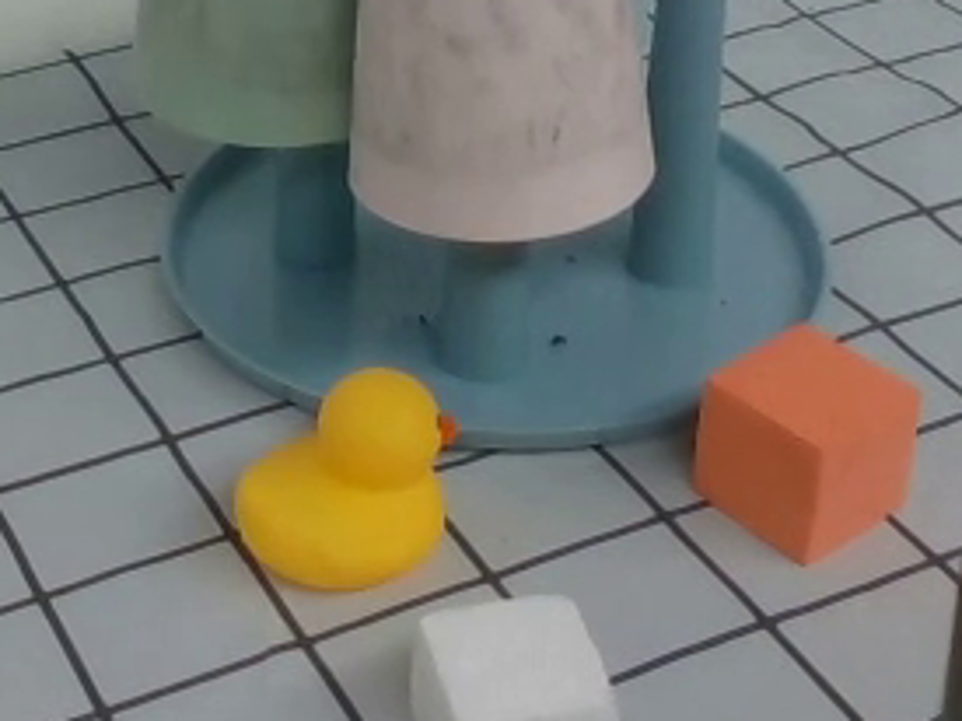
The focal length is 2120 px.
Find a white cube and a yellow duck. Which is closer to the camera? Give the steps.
White cube: pixel (515, 708), depth ~ 42.3 cm
Yellow duck: pixel (337, 509), depth ~ 49.3 cm
Compare the depths: 42.3 < 49.3
Closer: white cube
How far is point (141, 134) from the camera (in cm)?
69.4
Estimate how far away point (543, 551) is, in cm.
50.9
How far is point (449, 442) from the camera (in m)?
0.543
